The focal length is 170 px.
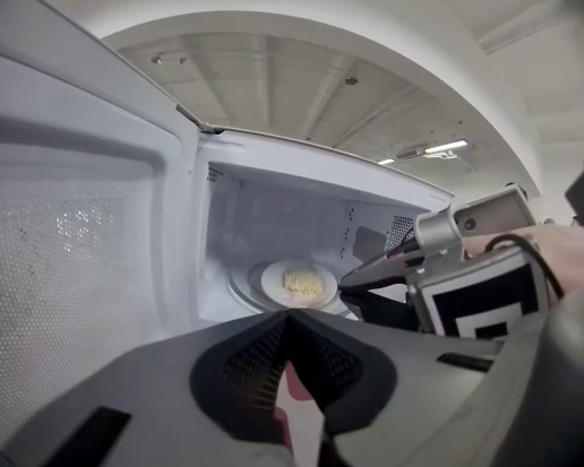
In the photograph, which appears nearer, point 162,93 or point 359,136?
point 162,93

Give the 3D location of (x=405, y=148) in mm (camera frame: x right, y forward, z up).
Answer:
(2870, 3606, 2090)

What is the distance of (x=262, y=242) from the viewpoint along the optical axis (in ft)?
1.399

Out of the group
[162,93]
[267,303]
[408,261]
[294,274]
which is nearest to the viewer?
[162,93]

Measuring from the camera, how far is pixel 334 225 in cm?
44.9

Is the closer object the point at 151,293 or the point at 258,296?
the point at 151,293

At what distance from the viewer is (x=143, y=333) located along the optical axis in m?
0.098

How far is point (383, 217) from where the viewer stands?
0.302m

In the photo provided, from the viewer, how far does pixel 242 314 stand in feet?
0.689

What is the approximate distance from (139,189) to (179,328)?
0.463 ft

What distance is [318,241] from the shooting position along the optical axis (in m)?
0.453

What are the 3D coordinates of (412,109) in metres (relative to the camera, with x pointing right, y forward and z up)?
(2.104, 2.203, 2.103)

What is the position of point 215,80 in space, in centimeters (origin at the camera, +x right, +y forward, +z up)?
(-128.9, 217.7, 266.2)

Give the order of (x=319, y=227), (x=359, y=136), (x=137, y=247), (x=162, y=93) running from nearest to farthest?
(x=162, y=93)
(x=137, y=247)
(x=319, y=227)
(x=359, y=136)

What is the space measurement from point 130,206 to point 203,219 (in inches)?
3.20

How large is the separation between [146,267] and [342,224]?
1.404ft

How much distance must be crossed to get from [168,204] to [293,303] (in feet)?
0.706

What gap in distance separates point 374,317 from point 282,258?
0.297 metres

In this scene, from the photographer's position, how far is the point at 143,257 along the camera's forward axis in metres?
0.095

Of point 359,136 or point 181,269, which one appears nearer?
point 181,269

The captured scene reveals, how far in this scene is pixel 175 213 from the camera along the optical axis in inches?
4.55

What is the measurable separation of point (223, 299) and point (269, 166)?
0.625ft

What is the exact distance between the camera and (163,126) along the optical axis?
3.02 inches
